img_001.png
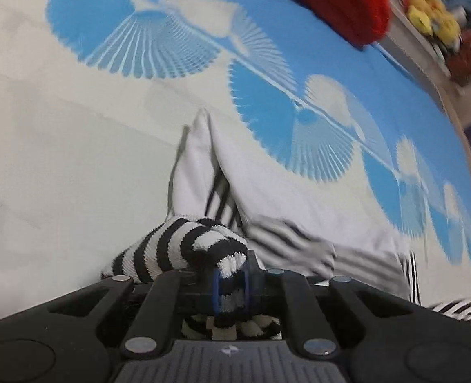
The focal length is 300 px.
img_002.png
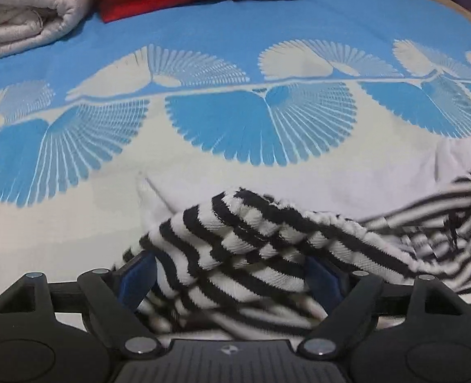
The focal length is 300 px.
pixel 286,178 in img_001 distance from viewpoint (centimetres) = 40.3
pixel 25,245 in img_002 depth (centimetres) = 25.1
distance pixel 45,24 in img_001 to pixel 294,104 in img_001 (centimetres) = 39.9
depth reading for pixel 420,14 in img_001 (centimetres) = 110.3
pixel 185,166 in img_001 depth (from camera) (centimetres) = 31.6
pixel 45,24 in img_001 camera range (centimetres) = 28.2
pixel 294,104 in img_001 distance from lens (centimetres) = 49.0
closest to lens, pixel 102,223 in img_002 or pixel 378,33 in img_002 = pixel 102,223 in img_002
